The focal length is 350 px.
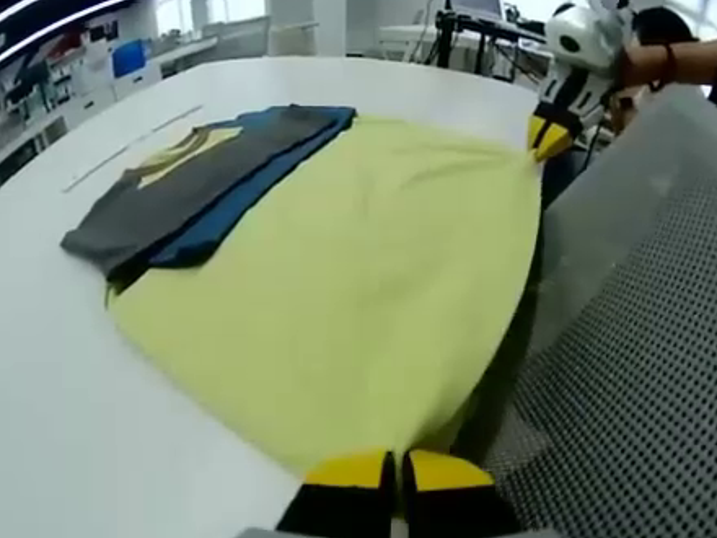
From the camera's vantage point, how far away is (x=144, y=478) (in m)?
0.12

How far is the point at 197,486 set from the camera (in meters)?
0.12

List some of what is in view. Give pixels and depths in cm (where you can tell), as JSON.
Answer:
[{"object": "pale yellow cloth garment", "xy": [346, 282], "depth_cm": 18.8}, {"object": "round white table", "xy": [18, 413]}]

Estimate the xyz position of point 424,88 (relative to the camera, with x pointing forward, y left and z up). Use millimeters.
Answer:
(535, -106, 317)

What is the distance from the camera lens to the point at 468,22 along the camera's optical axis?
0.65 m

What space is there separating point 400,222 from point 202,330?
140mm

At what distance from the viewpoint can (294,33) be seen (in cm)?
290.6

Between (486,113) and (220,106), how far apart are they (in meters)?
0.43

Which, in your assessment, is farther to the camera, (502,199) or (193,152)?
(193,152)

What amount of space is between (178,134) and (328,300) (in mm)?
424

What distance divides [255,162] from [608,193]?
11.66 inches

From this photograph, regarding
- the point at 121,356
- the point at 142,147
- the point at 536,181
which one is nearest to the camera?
the point at 121,356

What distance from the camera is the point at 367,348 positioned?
15.5 centimetres

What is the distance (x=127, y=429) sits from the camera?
137 mm

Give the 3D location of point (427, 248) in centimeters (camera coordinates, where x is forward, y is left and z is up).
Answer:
(20.4, -4.1, 1.3)

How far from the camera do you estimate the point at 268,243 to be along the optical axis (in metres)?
0.22

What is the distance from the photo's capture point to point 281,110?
0.42 m

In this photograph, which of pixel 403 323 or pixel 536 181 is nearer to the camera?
pixel 403 323
